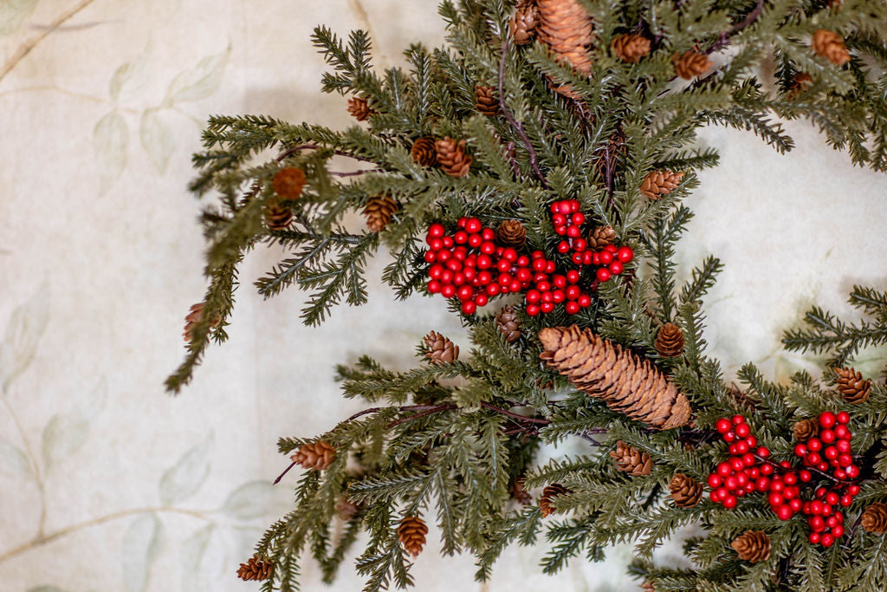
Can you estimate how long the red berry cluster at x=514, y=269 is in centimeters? About 13.2cm
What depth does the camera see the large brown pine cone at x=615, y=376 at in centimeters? About 46.5cm
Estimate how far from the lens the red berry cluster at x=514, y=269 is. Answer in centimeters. About 48.1cm
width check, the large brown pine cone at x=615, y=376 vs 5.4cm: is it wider No
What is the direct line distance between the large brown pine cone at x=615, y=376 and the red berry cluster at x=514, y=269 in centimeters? About 9.3cm
